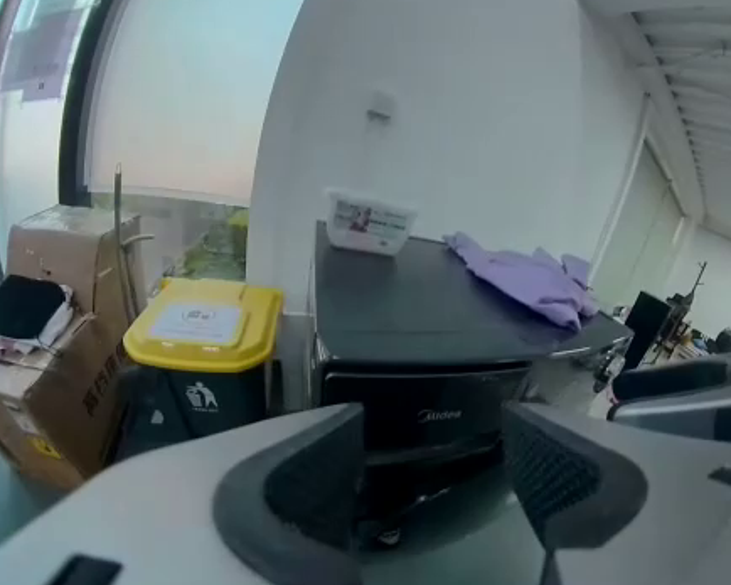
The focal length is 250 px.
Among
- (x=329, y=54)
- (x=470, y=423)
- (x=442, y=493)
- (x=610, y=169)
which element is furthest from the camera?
(x=610, y=169)

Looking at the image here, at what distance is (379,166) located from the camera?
87.3 cm

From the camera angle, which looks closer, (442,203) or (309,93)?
(309,93)

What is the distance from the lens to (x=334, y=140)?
79.9cm

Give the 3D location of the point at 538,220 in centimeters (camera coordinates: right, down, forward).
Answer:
(94.1, -40.8, 115.4)

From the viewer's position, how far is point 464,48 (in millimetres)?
686

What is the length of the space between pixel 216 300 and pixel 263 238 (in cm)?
28.0

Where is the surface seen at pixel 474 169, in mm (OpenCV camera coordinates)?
(449, -537, 949)

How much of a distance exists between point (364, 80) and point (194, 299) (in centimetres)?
86.6

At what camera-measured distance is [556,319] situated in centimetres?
29.4

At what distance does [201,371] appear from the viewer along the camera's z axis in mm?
577

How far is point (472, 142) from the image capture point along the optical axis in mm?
889

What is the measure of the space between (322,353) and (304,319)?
69.5cm

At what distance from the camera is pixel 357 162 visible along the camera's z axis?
0.85m

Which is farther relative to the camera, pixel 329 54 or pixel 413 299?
pixel 329 54

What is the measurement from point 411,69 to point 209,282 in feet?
3.27

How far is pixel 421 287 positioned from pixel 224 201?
41.27 inches

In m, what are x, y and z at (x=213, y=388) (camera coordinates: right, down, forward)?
(-0.397, 0.242, 0.615)

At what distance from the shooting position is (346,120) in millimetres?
774

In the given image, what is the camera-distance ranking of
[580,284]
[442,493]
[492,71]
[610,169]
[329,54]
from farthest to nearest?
[610,169] > [492,71] > [329,54] > [580,284] > [442,493]

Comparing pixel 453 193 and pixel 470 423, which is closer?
pixel 470 423

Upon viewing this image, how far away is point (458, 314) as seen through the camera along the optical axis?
0.957ft

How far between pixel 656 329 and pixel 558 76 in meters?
2.67
